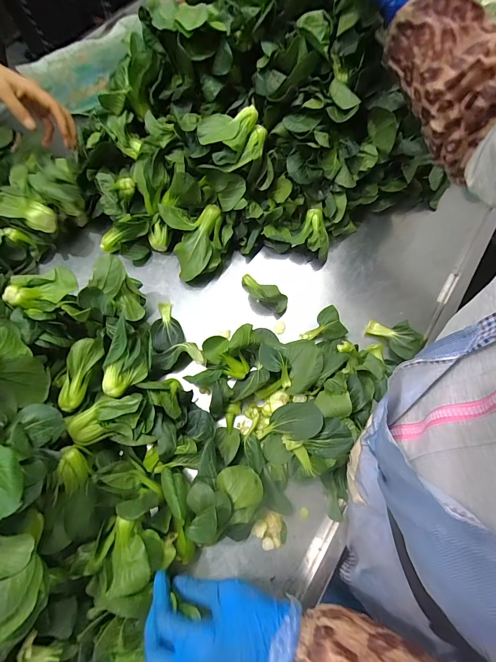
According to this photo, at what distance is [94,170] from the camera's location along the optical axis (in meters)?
0.539

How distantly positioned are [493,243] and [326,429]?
44.5 cm

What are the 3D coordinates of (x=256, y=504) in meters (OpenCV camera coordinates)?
(0.011, 0.212, 0.383)

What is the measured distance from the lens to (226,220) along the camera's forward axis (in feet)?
1.765

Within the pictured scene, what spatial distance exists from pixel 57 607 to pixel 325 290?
537 millimetres

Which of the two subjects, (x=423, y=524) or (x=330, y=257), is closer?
(x=423, y=524)

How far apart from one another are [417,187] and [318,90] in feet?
0.858

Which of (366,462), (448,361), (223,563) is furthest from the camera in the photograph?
(223,563)

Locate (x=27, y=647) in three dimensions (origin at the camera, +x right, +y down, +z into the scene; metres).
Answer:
(-0.216, 0.310, 0.305)

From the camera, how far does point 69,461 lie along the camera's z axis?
365 millimetres

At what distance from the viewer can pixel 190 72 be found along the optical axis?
465 millimetres

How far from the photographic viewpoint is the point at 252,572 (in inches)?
15.35

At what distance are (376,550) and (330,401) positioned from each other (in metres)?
0.167

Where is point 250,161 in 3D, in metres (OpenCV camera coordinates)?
(0.003, -0.265, 0.487)

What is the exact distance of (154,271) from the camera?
1.843 feet

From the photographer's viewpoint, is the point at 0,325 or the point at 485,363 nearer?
the point at 485,363

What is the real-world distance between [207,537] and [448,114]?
1.850 feet

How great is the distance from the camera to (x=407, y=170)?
55.5 centimetres

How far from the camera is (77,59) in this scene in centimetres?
75.3

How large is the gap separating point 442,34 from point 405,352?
376 mm

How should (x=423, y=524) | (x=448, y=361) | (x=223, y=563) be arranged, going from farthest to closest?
(x=223, y=563)
(x=448, y=361)
(x=423, y=524)

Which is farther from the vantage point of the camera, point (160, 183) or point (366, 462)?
point (160, 183)

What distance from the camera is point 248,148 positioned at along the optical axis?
1.615 ft
